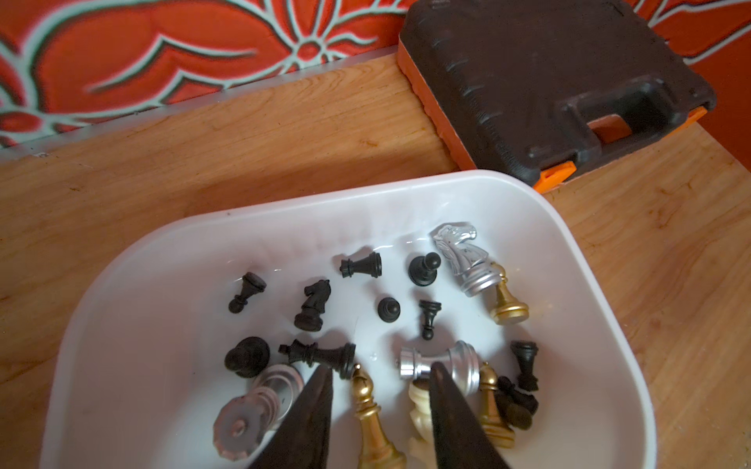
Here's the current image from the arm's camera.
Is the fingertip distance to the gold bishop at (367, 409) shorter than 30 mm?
no

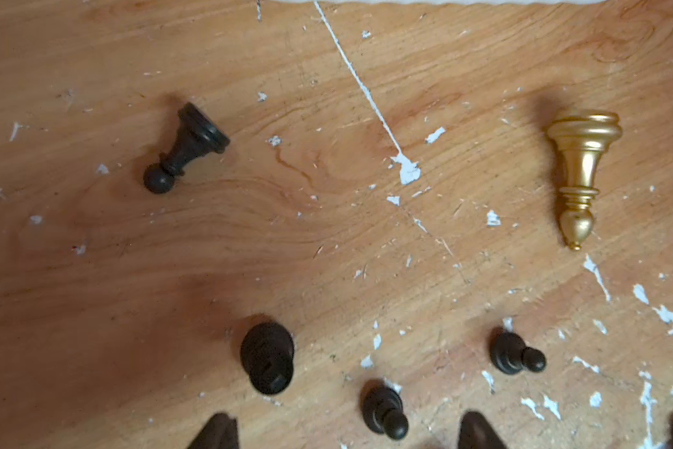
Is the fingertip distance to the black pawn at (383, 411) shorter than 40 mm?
no

